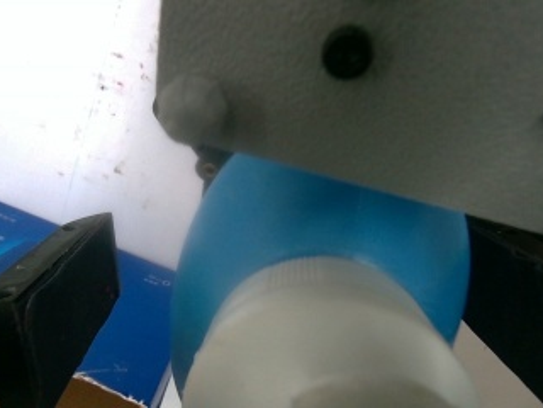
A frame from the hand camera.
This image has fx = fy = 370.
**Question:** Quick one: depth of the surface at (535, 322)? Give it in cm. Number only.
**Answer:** 6.9

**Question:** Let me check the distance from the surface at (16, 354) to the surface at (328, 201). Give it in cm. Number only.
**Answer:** 6.1

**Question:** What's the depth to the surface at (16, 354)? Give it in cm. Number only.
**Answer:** 6.1

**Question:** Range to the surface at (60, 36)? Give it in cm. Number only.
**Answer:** 31.3

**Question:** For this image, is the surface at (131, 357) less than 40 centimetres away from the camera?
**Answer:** yep

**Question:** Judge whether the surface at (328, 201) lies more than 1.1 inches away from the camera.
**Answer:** yep

